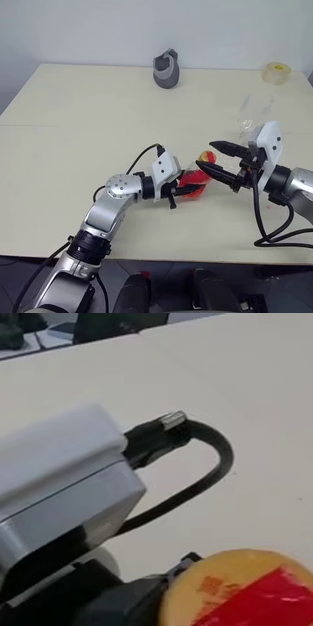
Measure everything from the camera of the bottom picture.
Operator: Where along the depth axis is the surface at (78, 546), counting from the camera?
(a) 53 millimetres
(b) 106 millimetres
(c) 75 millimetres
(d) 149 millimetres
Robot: (d) 149 millimetres
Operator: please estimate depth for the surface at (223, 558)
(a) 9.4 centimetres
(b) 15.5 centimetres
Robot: (a) 9.4 centimetres
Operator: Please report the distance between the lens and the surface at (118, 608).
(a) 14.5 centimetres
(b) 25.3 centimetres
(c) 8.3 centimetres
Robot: (c) 8.3 centimetres
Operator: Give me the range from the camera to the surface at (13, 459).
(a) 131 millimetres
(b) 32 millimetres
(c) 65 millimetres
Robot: (a) 131 millimetres
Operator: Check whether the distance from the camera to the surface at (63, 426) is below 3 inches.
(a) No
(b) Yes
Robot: (a) No
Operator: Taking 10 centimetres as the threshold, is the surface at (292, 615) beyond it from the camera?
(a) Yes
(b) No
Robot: (b) No
